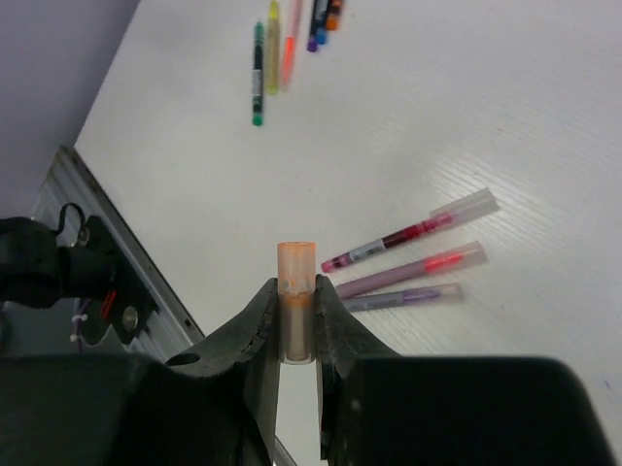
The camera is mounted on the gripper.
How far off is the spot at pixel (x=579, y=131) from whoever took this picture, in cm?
23.3 cm
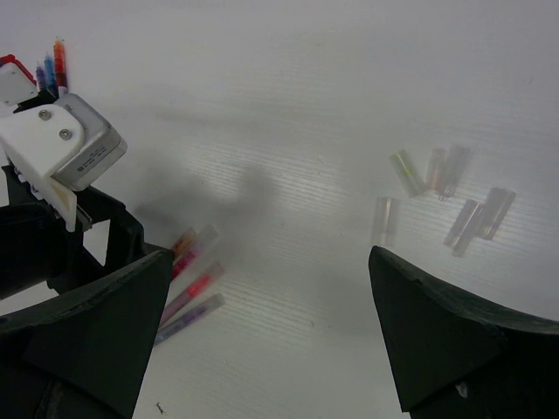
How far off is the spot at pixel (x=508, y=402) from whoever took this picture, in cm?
6.2 cm
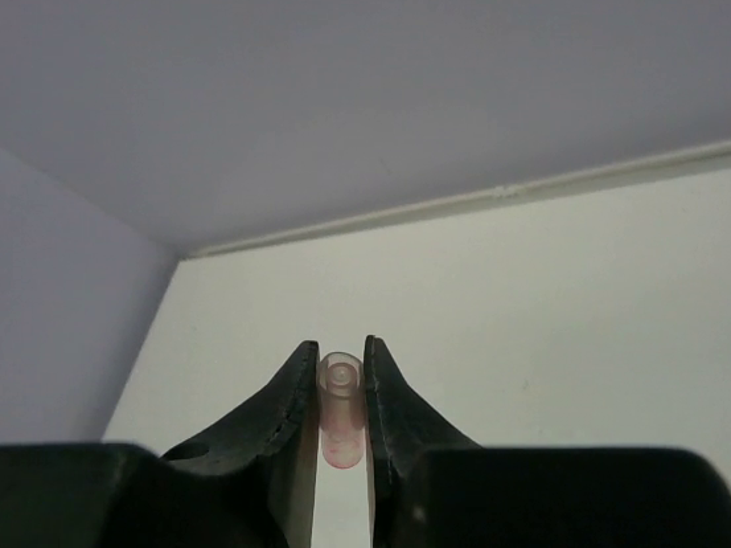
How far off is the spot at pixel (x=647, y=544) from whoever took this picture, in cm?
3.0 cm
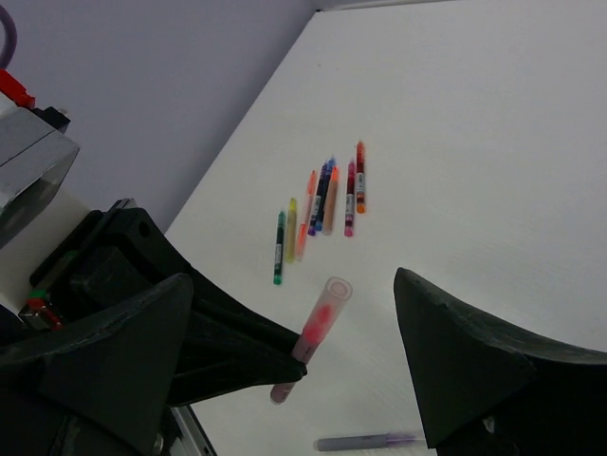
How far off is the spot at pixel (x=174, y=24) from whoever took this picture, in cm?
66.4 cm
